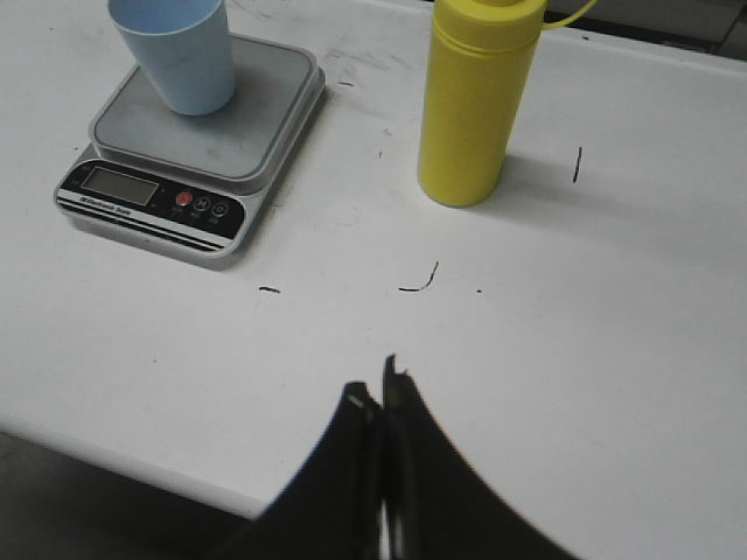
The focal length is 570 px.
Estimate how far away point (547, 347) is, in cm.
38.6
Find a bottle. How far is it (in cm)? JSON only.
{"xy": [483, 40], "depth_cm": 30.7}
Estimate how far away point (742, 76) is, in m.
0.516
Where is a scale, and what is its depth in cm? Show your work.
Position in the image: (169, 183)
Endpoints: (112, 96), (276, 184)
Apparent size = √((276 − 112)² + (184 − 96)²) = 186 px
Physical size ≈ 15.0 cm
Distance = focal length × physical size / apparent size = 570 × 15.0 / 186 = 46.0 cm
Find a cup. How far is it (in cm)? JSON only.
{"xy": [177, 40], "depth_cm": 36.6}
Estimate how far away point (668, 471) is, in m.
0.345
